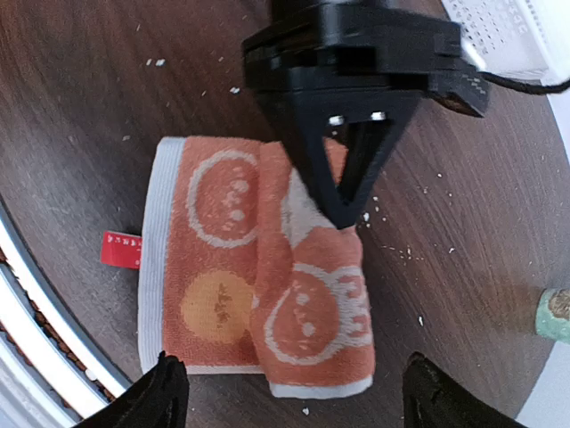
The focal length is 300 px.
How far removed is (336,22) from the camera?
7.3cm

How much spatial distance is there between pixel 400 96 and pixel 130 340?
0.186m

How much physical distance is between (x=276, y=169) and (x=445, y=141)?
183mm

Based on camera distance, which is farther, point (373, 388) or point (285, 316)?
point (373, 388)

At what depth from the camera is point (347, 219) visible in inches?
6.14

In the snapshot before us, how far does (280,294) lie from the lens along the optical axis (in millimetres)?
142

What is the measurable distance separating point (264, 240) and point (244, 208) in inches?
0.75

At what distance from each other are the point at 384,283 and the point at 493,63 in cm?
25.8

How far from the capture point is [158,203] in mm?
140

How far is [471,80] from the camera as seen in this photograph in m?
0.137

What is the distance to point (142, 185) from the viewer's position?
15.3 cm

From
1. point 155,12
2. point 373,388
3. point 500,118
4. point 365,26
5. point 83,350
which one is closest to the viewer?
point 365,26

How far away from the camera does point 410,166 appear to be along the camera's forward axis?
0.227 metres

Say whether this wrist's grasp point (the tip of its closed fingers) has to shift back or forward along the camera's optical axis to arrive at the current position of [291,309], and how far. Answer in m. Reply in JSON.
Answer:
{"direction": "forward", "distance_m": 0.044}

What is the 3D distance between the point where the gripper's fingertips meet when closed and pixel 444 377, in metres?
0.049

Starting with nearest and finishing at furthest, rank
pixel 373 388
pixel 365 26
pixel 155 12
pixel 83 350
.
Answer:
1. pixel 365 26
2. pixel 83 350
3. pixel 155 12
4. pixel 373 388

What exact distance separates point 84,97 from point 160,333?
0.463ft

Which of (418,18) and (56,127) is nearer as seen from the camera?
(418,18)

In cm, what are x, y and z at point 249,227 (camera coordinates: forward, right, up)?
(15.5, -2.0, -0.8)

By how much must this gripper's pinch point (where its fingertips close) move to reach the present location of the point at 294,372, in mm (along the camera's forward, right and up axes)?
(33, 1, -19)

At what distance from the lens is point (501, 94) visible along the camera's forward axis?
309 millimetres

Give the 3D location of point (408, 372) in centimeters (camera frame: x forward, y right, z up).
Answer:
(8.5, 3.9, -5.3)

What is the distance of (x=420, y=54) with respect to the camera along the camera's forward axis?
0.279 feet

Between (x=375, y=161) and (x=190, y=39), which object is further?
(x=190, y=39)

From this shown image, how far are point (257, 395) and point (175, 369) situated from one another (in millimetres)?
109

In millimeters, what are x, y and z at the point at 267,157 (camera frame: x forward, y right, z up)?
(155, -11, 28)

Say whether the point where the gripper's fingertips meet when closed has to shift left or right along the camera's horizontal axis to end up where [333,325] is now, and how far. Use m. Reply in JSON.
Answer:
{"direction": "right", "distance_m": 0.018}
